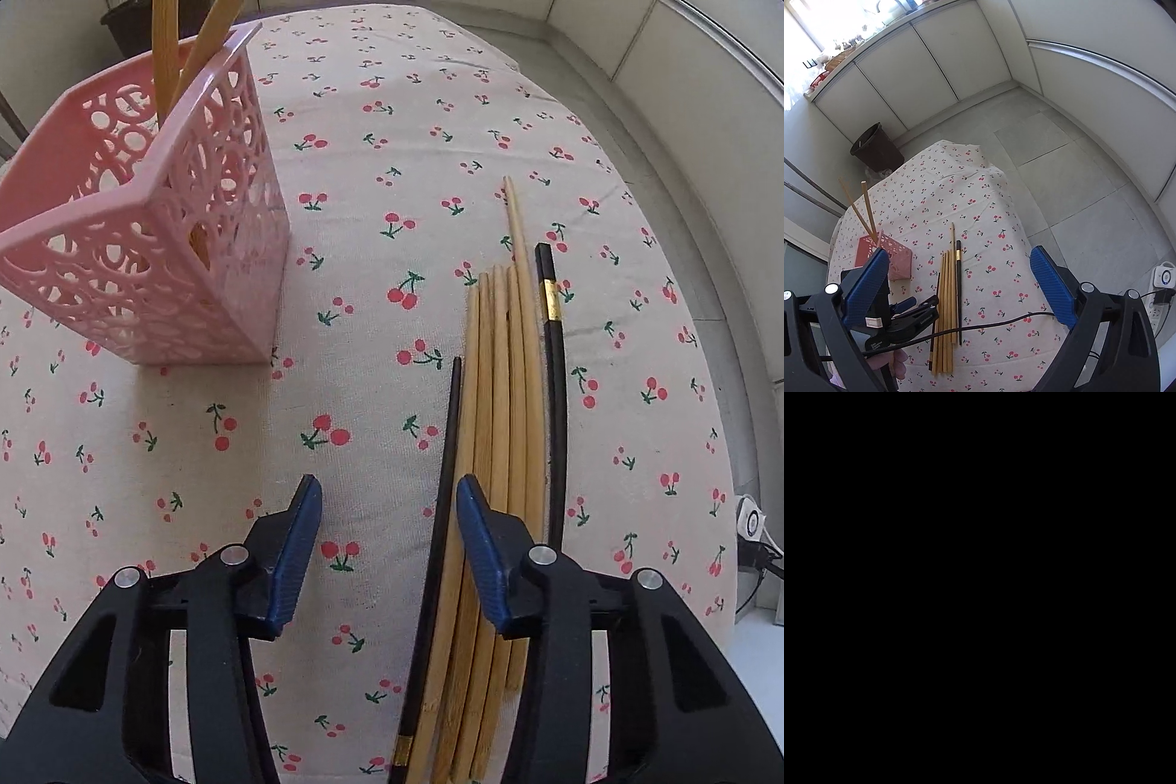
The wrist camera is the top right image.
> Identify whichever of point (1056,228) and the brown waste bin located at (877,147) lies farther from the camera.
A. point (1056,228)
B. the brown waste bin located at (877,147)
B
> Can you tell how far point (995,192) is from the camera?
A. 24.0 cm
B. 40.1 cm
B
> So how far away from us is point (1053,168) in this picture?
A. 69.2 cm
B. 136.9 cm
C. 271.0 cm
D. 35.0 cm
A
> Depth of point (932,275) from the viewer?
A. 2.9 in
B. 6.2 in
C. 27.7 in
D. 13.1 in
D
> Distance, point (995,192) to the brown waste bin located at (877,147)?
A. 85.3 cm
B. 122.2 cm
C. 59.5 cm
A
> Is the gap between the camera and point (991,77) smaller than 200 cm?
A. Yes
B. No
A
